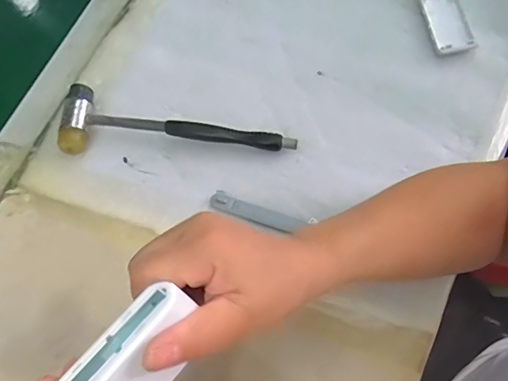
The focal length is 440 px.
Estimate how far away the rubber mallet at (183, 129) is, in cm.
40.6
